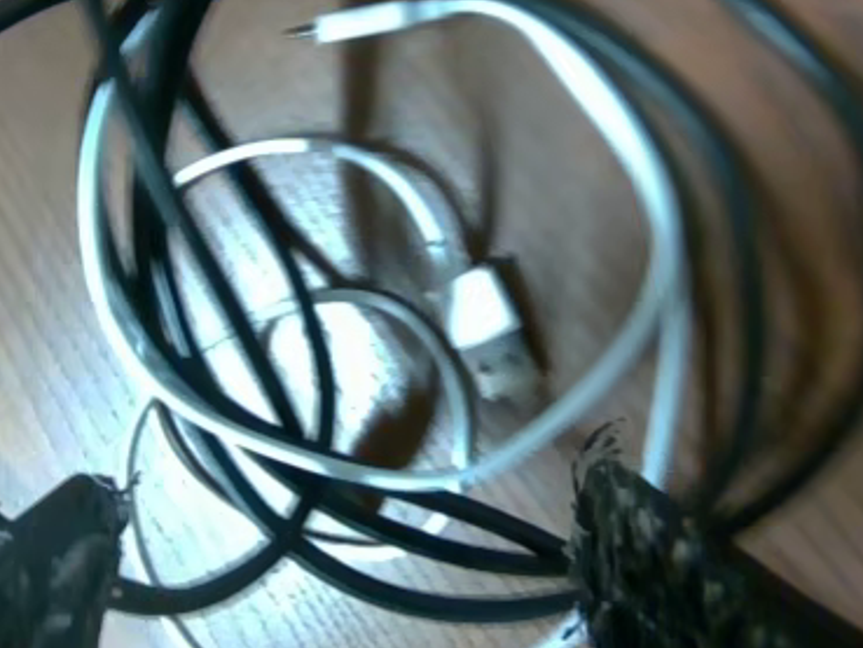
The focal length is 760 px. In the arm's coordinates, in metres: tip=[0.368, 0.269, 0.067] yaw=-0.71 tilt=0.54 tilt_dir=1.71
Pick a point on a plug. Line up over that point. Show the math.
Plug: pixel (480, 312)
Where the gripper would land: (471, 406)
Gap right in the image: about 0.002 m
Gap up in the image: about 0.022 m
Image right, in the arm's axes = (cos(yaw), sin(yaw)) = (cos(-0.71), sin(-0.71)) = (0.758, -0.652)
Image up, in the arm's axes = (-sin(yaw), cos(yaw)) = (0.652, 0.758)
Move = gap right * image right + gap up * image up = 0.002 * (0.758, -0.652) + 0.022 * (0.652, 0.758) = (0.016, 0.015) m
Target = tip + move = (0.368, 0.269) + (0.016, 0.015) = (0.384, 0.284) m
Distance to move = sqrt(0.016^2 + 0.015^2) = 0.022 m
Lined up already (within 0.02 m)? 0.022 >= 0.02, so no
